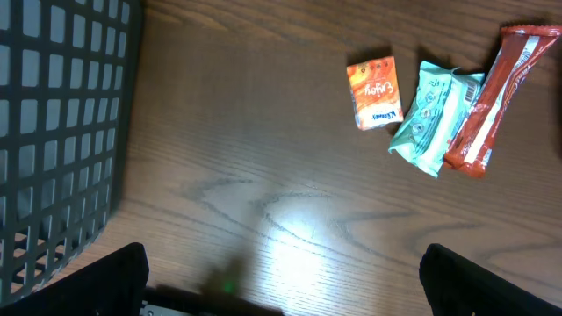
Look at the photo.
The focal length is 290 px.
Estimate the distance from the fingertips to the mint-green packet seen at (448, 91).
About 29.2 cm straight-line.
Estimate the distance from the fingertips to the long red packet seen at (528, 39).
About 36.5 cm straight-line.
